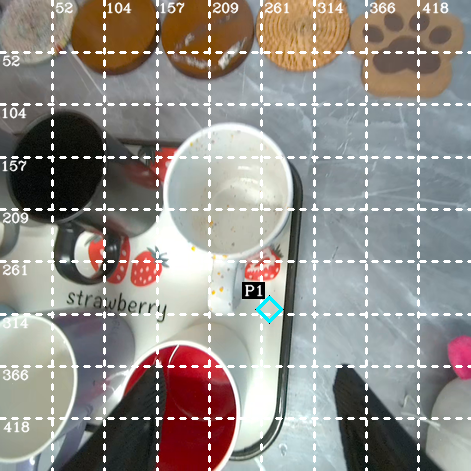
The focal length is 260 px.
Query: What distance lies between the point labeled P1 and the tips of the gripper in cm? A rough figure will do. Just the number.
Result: 16
